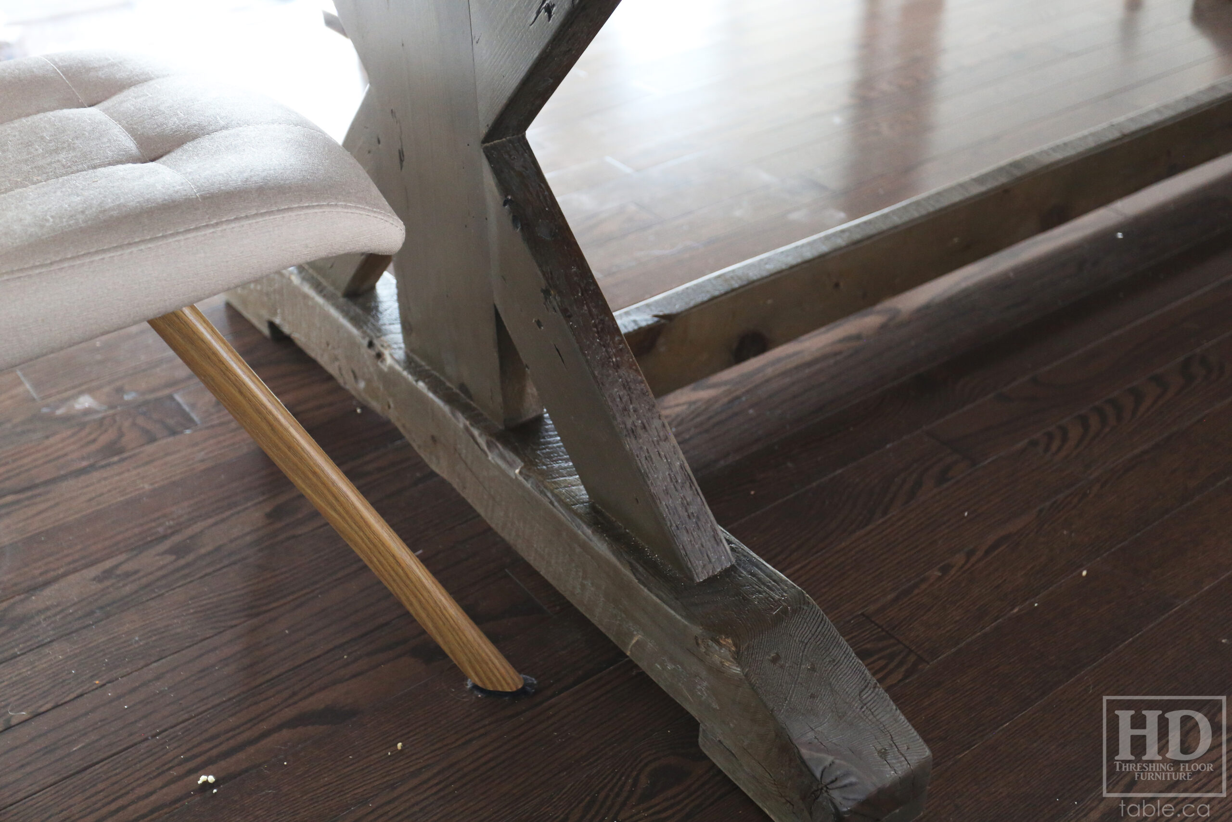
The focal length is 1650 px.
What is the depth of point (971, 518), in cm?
138.3
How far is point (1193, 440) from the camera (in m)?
1.467
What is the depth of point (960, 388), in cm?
156.8
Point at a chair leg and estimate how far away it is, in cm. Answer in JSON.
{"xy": [335, 494], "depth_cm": 116.7}
